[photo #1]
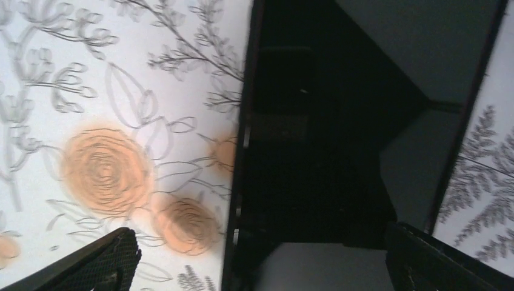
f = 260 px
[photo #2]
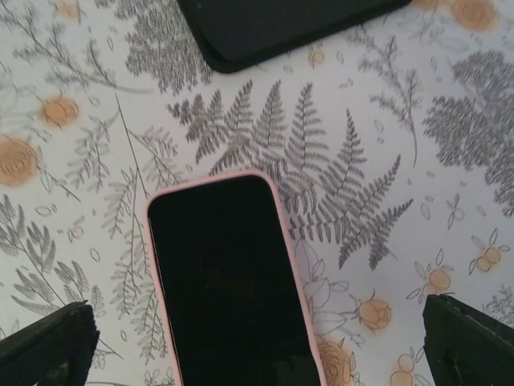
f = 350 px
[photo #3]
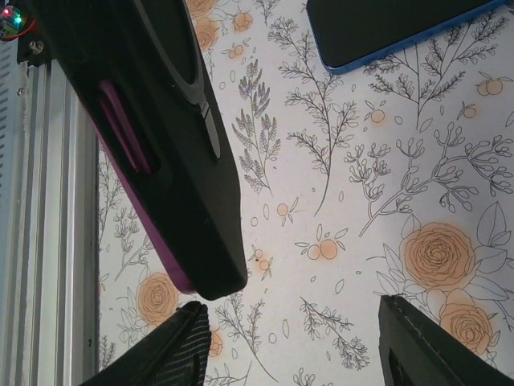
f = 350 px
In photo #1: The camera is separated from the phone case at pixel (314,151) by four inches.
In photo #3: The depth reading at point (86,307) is twelve inches.
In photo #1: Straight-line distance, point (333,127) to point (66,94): four inches.
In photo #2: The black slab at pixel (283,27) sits eight inches from the camera.
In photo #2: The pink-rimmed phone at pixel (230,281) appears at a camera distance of seven inches.
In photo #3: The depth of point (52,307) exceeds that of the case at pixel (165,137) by ten inches.
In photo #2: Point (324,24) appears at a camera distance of nine inches.
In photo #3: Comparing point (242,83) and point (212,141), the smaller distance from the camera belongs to point (212,141).
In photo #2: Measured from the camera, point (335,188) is eight inches away.
